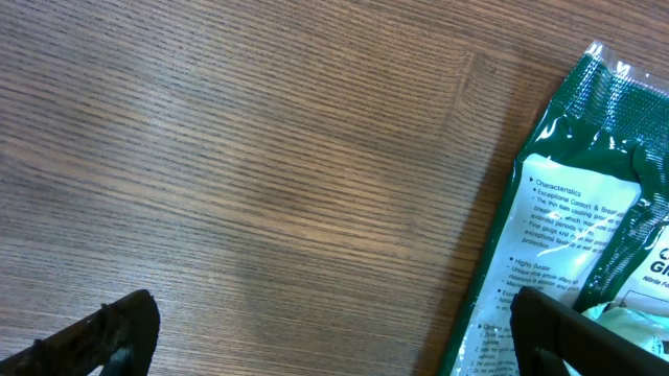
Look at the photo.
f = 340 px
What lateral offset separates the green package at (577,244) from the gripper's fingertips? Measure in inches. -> right by 4.2
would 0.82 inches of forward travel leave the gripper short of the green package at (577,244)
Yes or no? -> yes
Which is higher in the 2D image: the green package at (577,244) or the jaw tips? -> the green package at (577,244)
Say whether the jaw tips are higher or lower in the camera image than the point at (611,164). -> lower
